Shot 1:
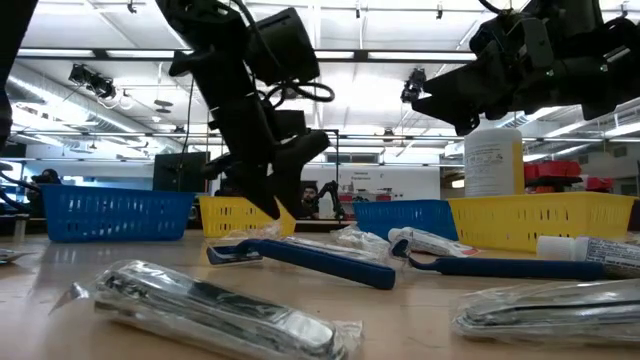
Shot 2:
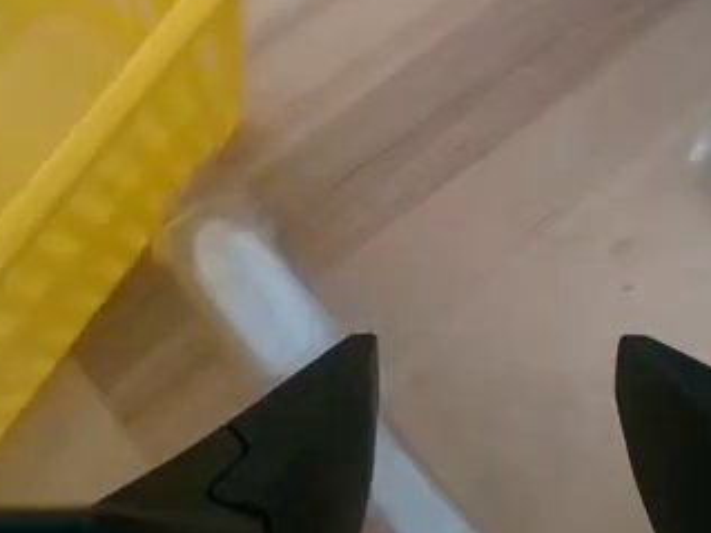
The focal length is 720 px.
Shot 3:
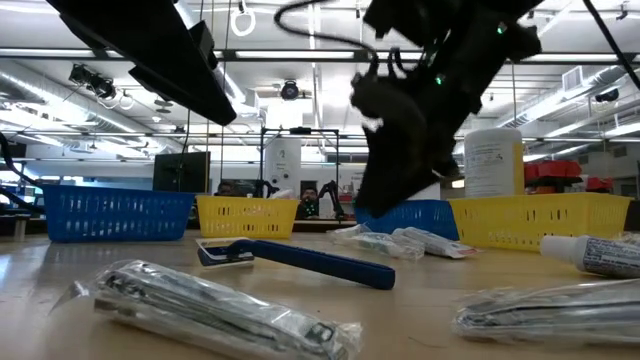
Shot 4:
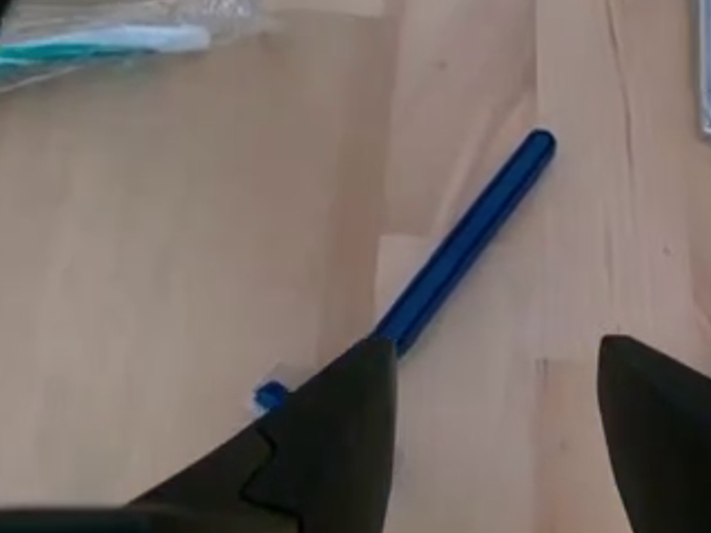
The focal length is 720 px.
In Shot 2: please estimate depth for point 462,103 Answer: 14.8 cm
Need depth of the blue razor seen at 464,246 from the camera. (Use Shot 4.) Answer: 20.1 cm
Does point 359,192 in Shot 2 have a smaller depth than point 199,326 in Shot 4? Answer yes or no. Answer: yes
